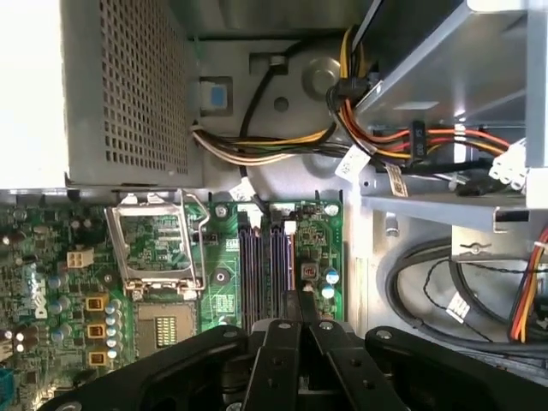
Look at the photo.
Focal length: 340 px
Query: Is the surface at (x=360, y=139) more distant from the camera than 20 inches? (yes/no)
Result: no
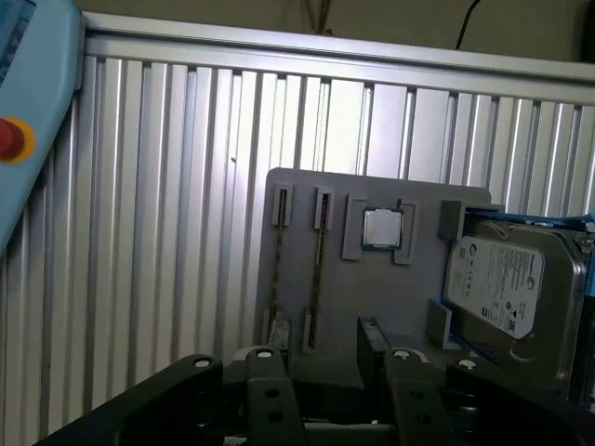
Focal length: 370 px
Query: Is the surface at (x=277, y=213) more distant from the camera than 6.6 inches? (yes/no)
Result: yes
